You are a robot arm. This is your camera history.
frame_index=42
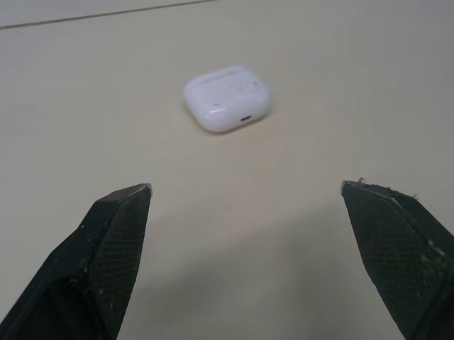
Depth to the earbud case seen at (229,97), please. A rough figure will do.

16 cm

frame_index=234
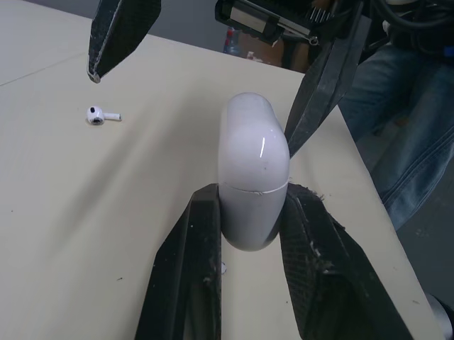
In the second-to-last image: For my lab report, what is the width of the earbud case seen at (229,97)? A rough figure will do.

5 cm

